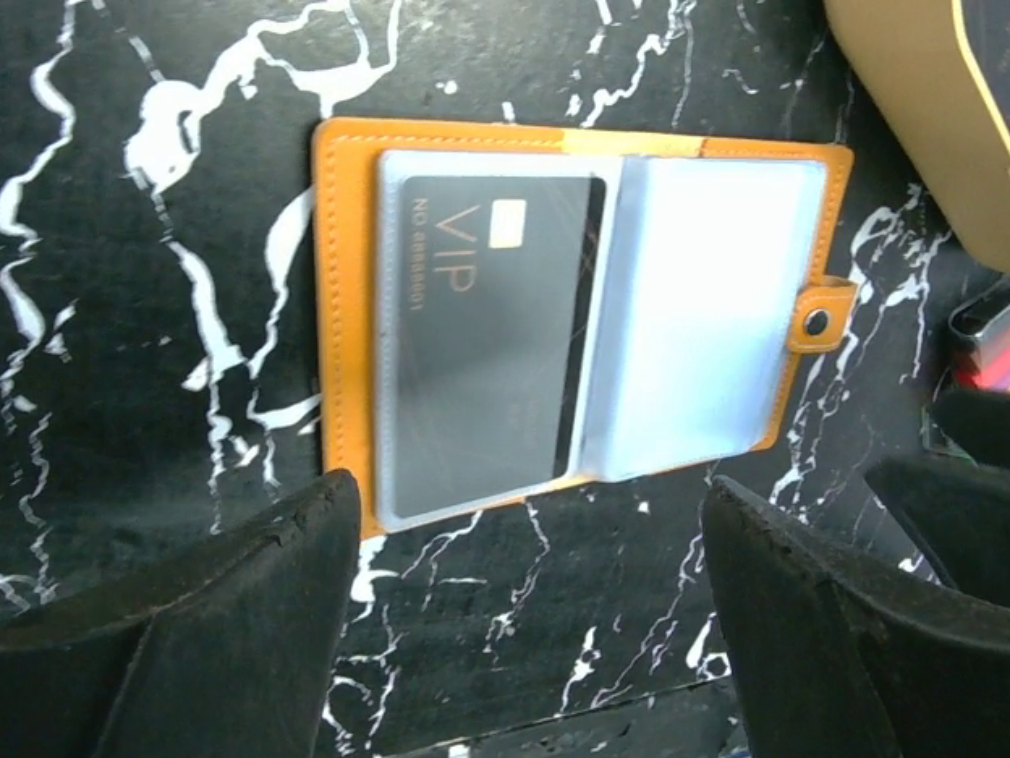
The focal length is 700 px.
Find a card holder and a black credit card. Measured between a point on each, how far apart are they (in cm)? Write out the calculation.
Card holder: pixel (578, 292), depth: about 17.8 cm
Black credit card: pixel (502, 234), depth: about 16.1 cm
Difference across the image: about 2.1 cm
Depth difference = 17.8 - 16.1 = 1.7 cm
Total distance = sqrt(difference across the image^2 + depth difference^2) = sqrt(2.1^2 + 1.7^2) = 2.7 cm
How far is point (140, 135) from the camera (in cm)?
12.7
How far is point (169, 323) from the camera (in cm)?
14.4
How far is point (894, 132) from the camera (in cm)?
21.0
